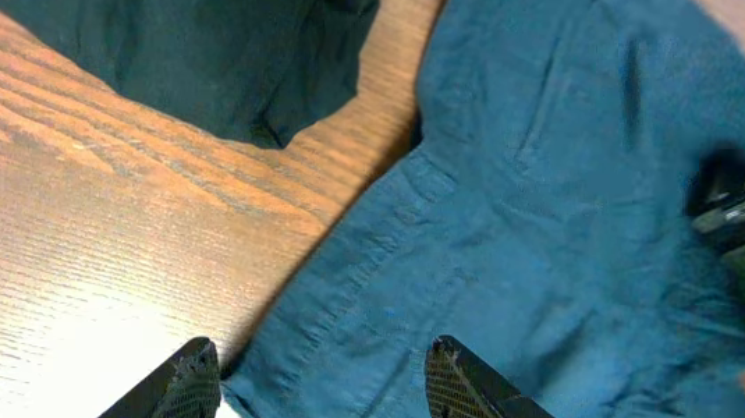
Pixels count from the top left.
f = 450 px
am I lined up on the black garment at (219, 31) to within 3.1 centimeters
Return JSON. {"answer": false}
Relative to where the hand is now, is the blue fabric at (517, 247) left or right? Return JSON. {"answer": "right"}
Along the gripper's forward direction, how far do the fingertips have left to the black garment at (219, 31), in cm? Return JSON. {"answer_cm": 20.9}
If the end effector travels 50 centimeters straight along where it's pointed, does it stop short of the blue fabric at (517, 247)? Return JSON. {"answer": false}
